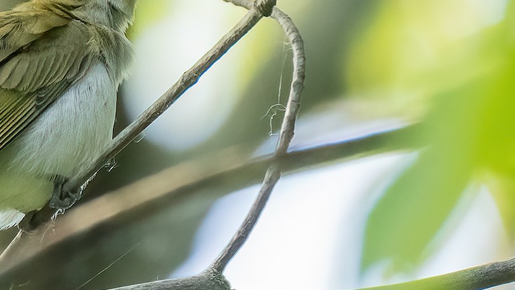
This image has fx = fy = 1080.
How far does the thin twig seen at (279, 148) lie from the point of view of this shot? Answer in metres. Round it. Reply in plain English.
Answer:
The range from the camera to the thin twig seen at (279, 148) is 0.27 metres.
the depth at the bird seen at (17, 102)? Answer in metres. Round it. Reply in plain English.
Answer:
The bird seen at (17, 102) has a depth from the camera of 0.28 metres.
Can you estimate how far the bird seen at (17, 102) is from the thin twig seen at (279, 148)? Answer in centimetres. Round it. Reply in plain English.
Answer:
The thin twig seen at (279, 148) and the bird seen at (17, 102) are 7 centimetres apart.
